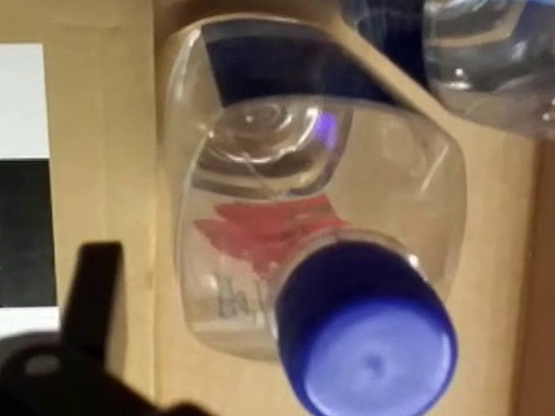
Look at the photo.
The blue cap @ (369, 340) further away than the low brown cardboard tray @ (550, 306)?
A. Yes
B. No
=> B
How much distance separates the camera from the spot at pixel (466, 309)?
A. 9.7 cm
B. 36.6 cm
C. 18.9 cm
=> B
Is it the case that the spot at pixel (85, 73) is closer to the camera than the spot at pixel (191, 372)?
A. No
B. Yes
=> B
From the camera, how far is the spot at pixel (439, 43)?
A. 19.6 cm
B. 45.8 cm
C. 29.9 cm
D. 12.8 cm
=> A
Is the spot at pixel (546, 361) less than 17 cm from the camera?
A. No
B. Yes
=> A
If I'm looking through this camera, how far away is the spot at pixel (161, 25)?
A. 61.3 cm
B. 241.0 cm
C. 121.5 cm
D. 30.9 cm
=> D
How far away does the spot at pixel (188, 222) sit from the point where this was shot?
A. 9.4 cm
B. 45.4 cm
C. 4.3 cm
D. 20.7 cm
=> D
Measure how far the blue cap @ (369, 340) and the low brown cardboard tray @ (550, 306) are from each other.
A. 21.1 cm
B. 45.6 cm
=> A
